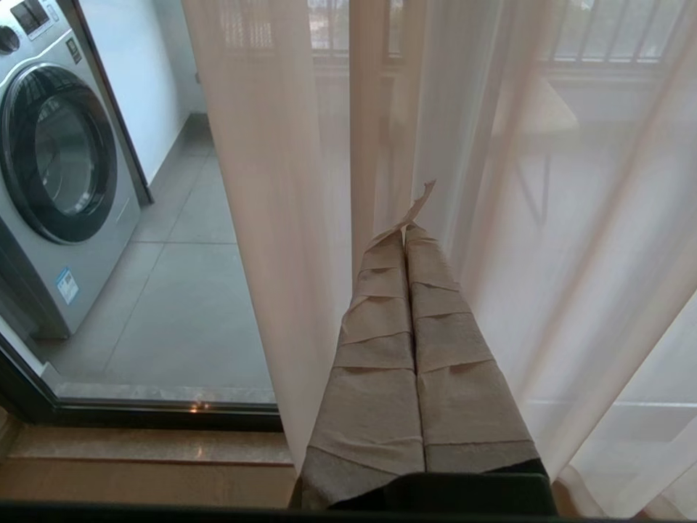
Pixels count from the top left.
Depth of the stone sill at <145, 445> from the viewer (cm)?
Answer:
I'd say 114 cm.
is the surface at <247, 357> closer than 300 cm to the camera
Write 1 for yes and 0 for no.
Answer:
1
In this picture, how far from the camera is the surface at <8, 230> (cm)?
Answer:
108 cm, roughly.
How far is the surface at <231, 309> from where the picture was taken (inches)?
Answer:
The camera is 56 in from the surface at <231, 309>.
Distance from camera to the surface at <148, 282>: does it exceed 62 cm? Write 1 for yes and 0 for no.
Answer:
1
